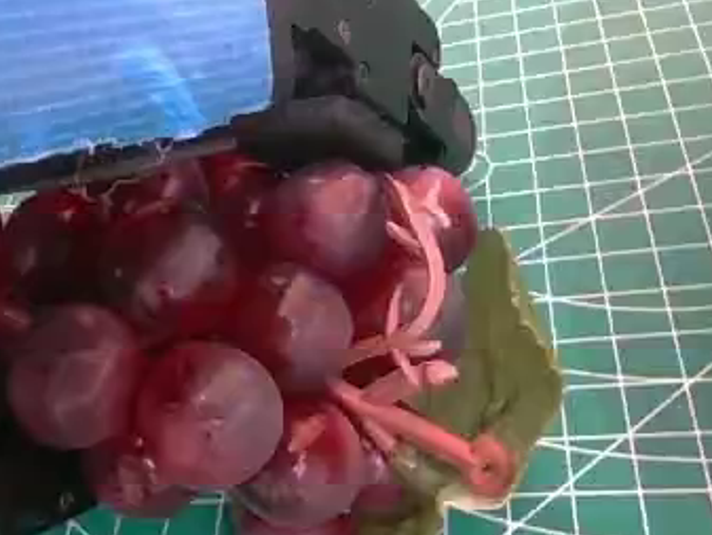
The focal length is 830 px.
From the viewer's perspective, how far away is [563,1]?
0.729 feet

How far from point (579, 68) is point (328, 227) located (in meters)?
0.119

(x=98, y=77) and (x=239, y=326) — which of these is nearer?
(x=98, y=77)

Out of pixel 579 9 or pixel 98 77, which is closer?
pixel 98 77

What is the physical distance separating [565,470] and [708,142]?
81mm

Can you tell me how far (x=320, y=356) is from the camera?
98 millimetres

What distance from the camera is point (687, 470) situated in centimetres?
12.7

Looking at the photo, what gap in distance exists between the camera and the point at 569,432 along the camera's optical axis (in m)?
0.135

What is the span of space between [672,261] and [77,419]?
111mm

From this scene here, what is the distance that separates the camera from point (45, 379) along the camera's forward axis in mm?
88

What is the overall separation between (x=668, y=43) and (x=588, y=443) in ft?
0.359

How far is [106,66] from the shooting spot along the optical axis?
6.3 cm

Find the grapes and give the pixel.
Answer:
[237, 347]

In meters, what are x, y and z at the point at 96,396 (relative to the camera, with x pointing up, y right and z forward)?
(-0.014, -0.029, 0.089)

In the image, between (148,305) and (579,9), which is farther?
(579,9)

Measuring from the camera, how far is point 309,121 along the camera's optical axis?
109 mm

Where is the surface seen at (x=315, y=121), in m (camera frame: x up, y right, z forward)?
(0.019, -0.005, 0.109)

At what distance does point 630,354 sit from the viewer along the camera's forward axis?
14.3 cm
